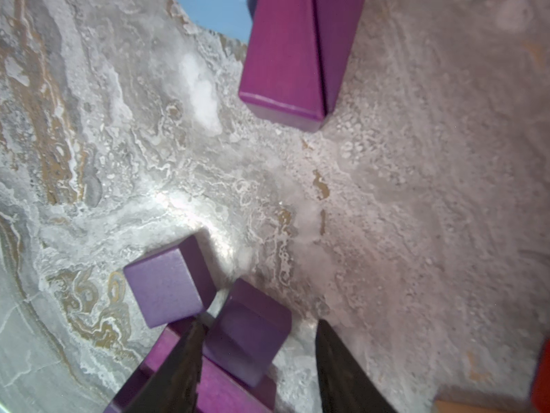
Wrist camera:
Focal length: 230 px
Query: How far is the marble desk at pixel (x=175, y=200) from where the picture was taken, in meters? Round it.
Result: 0.11 m
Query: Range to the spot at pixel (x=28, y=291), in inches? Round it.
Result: 5 in
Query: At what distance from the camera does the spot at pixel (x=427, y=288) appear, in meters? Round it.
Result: 0.10 m
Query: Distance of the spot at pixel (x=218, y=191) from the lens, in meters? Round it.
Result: 0.10 m
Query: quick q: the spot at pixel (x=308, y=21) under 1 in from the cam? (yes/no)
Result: no
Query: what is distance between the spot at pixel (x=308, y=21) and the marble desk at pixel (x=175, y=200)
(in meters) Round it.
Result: 0.08 m
